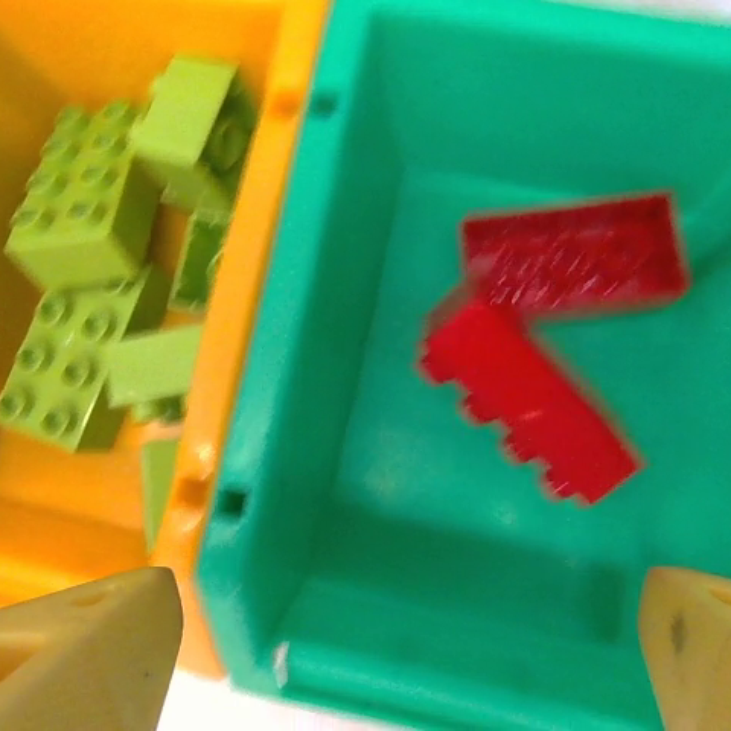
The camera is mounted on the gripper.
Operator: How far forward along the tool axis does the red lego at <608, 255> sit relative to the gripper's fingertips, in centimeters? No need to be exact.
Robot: 10 centimeters.
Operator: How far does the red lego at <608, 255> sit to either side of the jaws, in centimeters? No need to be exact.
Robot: Right: 6 centimeters.
